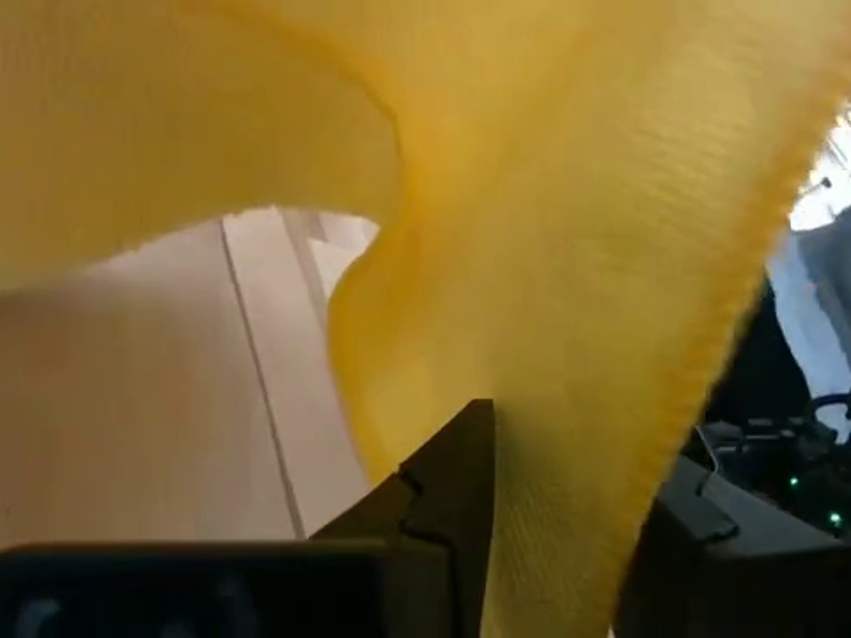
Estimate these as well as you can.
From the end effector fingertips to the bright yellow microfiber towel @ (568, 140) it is 2.1 inches.
